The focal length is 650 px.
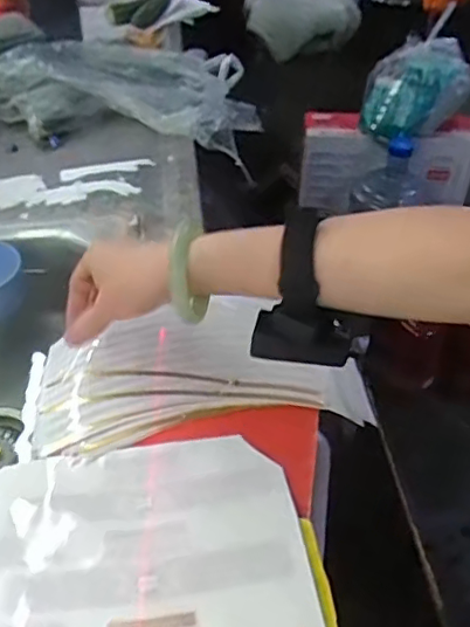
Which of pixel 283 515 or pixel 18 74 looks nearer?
pixel 283 515

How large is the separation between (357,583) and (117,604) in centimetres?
72.5

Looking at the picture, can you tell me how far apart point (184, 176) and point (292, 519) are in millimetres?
518

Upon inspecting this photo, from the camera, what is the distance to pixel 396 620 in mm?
995

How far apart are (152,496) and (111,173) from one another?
1.693 ft

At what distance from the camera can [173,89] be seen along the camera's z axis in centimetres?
96.9

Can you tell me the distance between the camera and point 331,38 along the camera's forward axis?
221.9cm

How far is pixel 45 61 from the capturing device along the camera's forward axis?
947 millimetres

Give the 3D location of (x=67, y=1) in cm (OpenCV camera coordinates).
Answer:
(-26.3, -48.0, 107.0)

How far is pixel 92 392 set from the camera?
0.563 metres

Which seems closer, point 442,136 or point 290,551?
point 290,551

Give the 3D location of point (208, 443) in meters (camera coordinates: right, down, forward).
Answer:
(-0.021, 0.103, 0.504)

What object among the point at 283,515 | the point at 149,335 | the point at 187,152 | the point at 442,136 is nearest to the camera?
the point at 283,515

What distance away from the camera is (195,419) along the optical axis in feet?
1.729

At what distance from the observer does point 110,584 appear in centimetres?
40.9

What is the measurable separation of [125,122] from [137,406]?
1.767 feet

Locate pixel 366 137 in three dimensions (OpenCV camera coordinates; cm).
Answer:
(34.4, -45.8, 182.2)

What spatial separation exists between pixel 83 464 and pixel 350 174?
4.796ft

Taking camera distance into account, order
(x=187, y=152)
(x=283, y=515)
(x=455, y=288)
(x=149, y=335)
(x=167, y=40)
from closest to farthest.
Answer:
(x=455, y=288) → (x=283, y=515) → (x=149, y=335) → (x=187, y=152) → (x=167, y=40)

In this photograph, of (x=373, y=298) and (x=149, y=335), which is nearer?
(x=373, y=298)

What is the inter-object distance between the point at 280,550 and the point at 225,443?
103 millimetres

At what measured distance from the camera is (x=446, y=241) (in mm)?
398

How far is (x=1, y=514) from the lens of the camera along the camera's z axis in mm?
461
